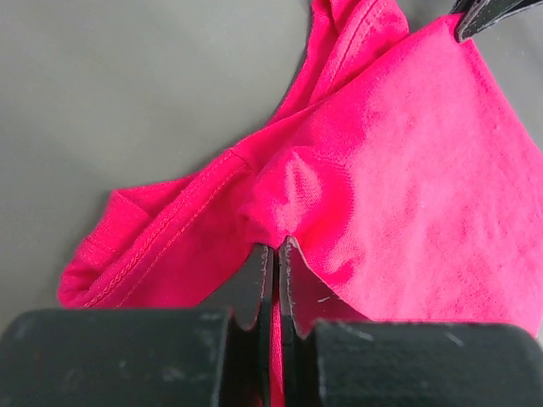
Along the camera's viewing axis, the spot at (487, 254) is 0.210 m out.
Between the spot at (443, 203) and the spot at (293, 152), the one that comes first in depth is the spot at (293, 152).
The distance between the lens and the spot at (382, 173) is 0.174 m.
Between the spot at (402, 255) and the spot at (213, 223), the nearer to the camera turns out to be the spot at (213, 223).
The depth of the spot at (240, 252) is 0.159 m.
